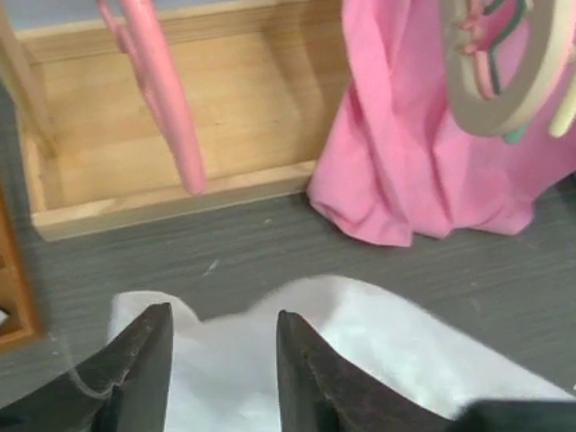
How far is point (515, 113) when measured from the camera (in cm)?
24.1

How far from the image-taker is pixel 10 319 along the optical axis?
53.4cm

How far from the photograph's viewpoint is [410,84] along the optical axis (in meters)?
0.632

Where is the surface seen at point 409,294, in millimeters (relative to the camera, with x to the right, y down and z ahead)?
(139, 92, 645)

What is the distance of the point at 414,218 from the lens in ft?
2.133

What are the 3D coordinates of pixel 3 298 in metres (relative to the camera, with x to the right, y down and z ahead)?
(-0.299, 0.087, 0.542)

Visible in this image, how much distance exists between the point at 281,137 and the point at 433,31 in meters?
0.201

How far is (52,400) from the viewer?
0.252 feet

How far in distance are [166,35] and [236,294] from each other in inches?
12.90

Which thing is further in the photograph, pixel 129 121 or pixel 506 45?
pixel 129 121

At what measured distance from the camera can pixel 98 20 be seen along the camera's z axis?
63.3 centimetres

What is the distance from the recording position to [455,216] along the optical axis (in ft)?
2.170

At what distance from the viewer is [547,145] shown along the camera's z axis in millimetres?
629

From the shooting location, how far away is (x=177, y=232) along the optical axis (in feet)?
2.015

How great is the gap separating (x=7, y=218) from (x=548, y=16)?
0.533 metres

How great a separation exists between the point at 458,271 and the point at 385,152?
170 millimetres

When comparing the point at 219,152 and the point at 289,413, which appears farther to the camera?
the point at 219,152

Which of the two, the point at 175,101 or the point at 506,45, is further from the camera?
the point at 506,45

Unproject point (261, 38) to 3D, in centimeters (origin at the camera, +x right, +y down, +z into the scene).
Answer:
(-3.5, -22.6, 71.4)

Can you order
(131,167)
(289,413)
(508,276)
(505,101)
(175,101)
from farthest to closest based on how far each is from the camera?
(508,276) > (131,167) > (505,101) > (175,101) > (289,413)

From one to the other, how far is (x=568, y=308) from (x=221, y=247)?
421 millimetres

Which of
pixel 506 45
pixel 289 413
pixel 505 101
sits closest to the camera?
pixel 289 413

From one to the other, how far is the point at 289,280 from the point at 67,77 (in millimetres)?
359
